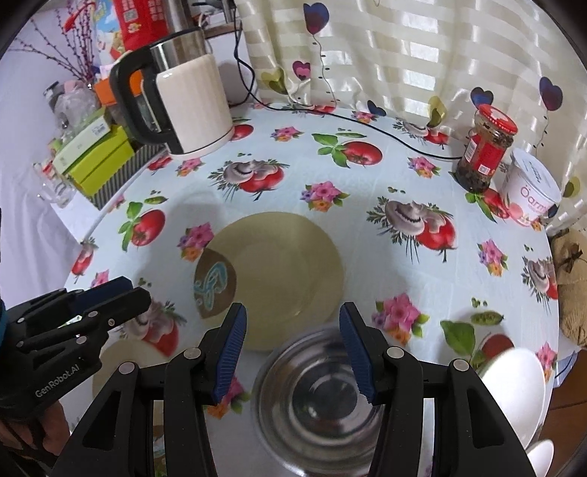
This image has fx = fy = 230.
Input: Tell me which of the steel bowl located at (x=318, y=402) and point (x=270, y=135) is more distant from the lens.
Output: point (x=270, y=135)
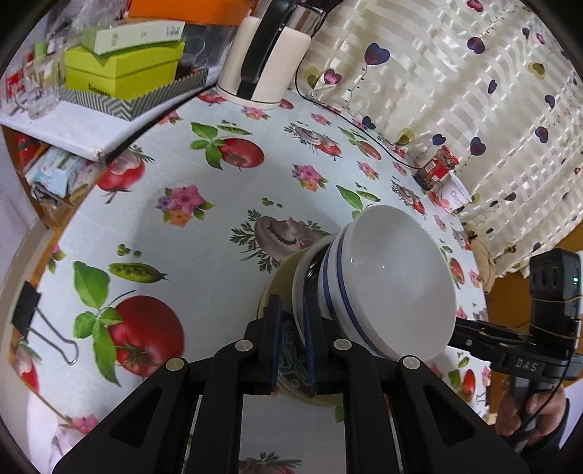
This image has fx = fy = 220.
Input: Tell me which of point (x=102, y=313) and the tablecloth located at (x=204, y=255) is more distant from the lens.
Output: the tablecloth located at (x=204, y=255)
